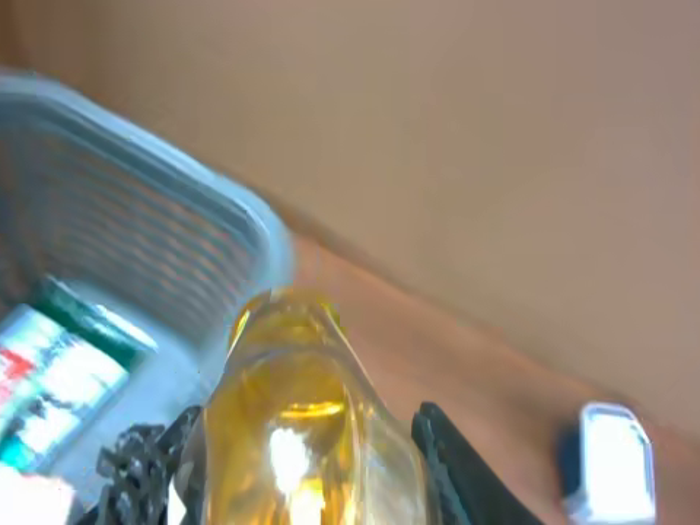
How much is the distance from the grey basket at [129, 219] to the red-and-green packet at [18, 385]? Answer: Roughly 196 mm.
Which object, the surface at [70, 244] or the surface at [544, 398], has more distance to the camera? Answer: That would be the surface at [544, 398].
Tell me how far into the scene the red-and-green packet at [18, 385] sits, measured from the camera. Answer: The red-and-green packet at [18, 385] sits about 426 mm away.
